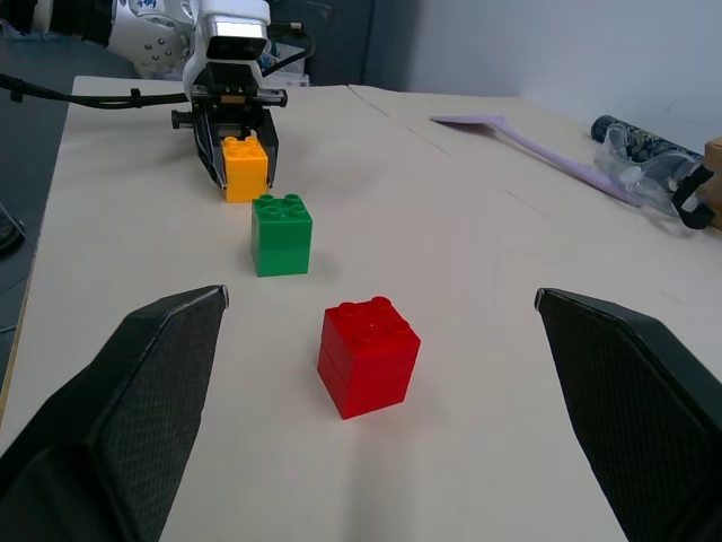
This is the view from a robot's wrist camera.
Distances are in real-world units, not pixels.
Measure how far the spot at (178, 19) and the spot at (508, 200) are from each other. Roughly is fine.
Answer: 33 centimeters
Depth estimate for the red cube located at (369, 355), please. Roughly is fine.
Answer: 18 centimeters
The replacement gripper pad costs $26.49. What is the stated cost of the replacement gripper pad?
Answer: The stated cost of the replacement gripper pad is $26.49.
does the spot at (178, 19) sit closer to the lens than the spot at (508, 200) does
Return a boolean.
Answer: true
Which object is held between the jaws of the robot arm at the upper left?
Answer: An orange toy block.
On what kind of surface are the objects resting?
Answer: The objects are resting on a flat, pale tabletop.
In three-dimensional space, how far apart are the spot at (223, 279) and the red cube located at (369, 355)? Roughly is fine.
Answer: 12 centimeters
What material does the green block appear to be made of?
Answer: The green block appears to be made of plastic.
